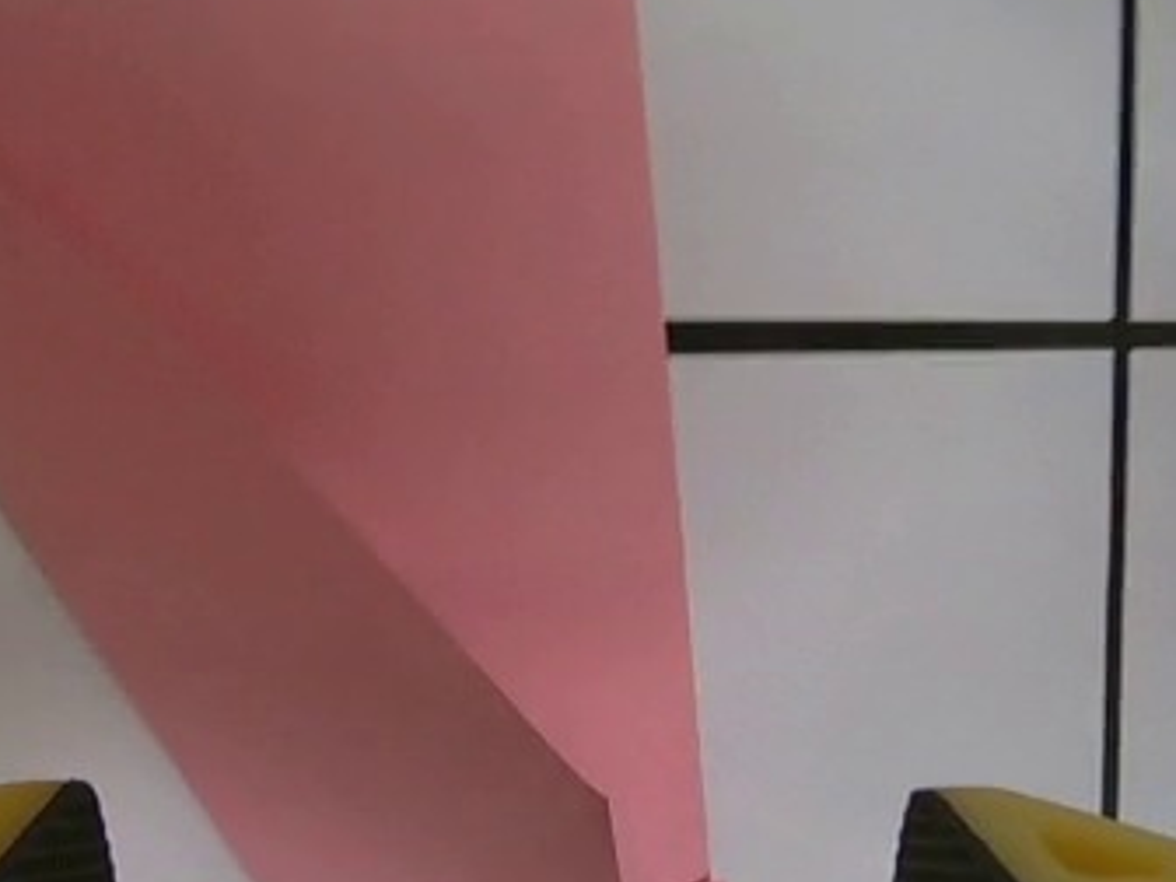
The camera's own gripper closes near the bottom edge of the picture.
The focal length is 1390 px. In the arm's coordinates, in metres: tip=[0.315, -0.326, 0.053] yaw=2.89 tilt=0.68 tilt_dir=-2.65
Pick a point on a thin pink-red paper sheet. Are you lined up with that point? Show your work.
Thin pink-red paper sheet: at (253, 257)
Going straight down, the gripper lands at: (260, 692)
Gap right in the image ≈ 0.000 m
Gap up in the image ≈ 0.041 m
Image right, in the arm's axes = (cos(yaw), sin(yaw)) = (cos(2.89), sin(2.89)) = (-0.969, 0.249)
Image up, in the arm's axes = (-sin(yaw), cos(yaw)) = (-0.249, -0.969)
Move = gap right × image right + gap up × image up = 0.000 × (-0.969, 0.249) + 0.041 × (-0.249, -0.969) = (-0.010, -0.040) m
Goal = tip + move = (0.315, -0.326) + (-0.010, -0.040) = (0.305, -0.366) m
Distance to move = √((-0.010)² + (-0.040)²) = 0.041 m
Lined up (within 0.02 m)? 0.041 ≥ 0.02, so no
